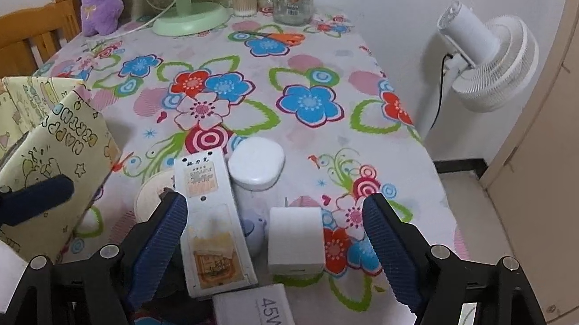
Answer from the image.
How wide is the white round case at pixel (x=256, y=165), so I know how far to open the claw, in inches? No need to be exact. 2 inches
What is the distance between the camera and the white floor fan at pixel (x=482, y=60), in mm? 496 millimeters
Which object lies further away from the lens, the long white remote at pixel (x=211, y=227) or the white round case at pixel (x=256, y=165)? the white round case
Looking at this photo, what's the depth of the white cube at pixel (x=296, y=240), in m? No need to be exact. 0.17 meters
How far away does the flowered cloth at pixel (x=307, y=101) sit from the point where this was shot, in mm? 328 millimeters
